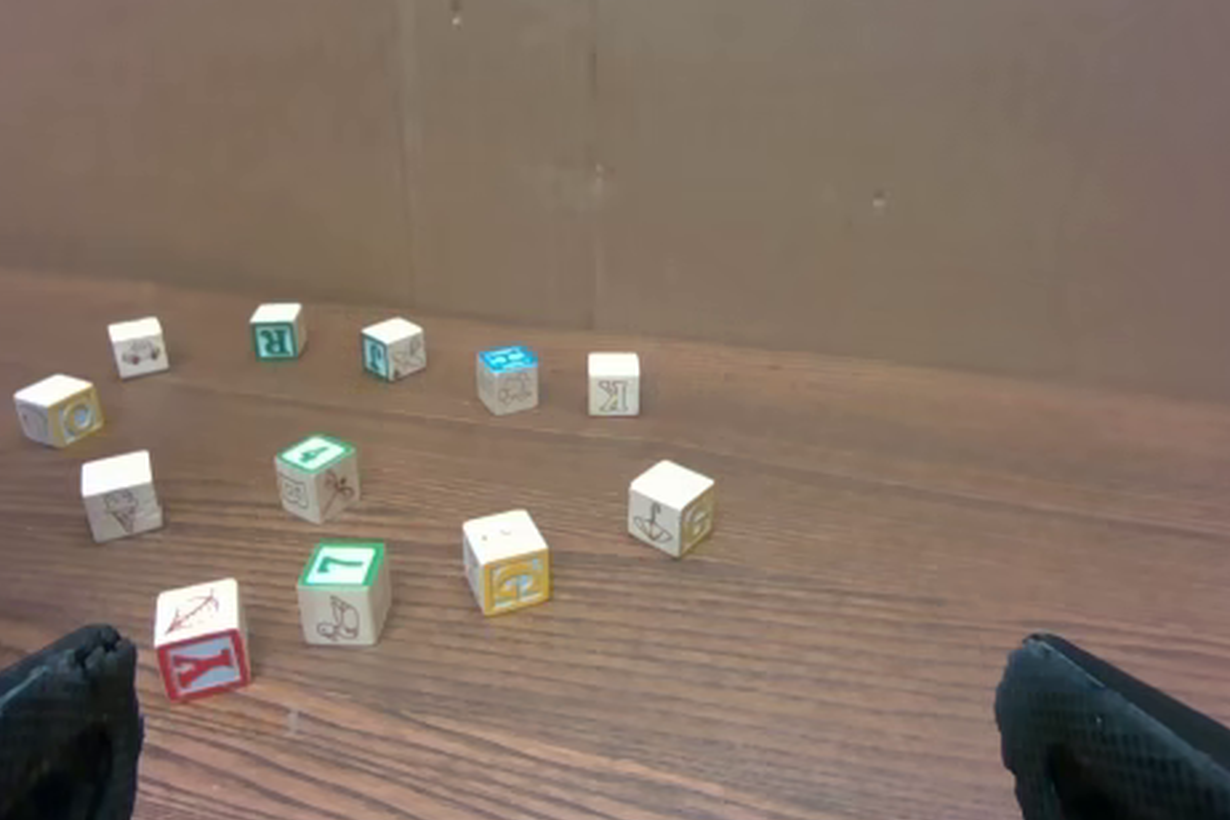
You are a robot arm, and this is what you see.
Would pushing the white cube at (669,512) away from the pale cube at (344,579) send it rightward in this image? yes
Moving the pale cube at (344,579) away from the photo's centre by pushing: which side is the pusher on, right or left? right
